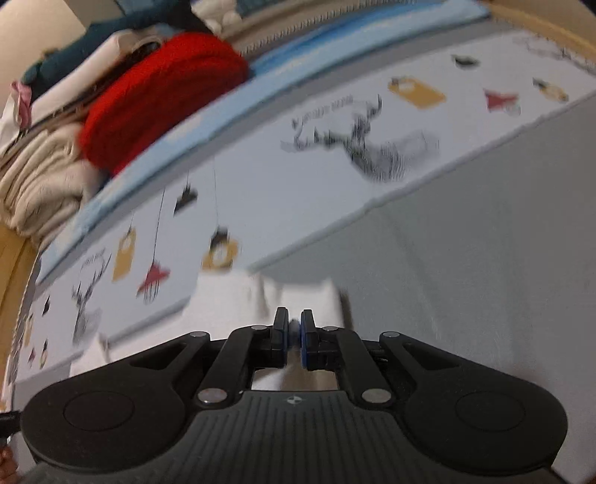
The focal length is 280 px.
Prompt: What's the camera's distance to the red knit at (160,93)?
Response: 0.655 m

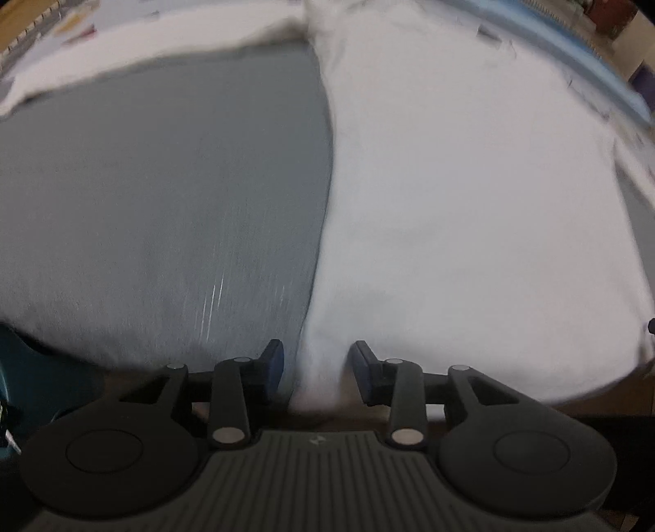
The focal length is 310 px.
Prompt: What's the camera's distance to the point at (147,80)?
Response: 0.215 m

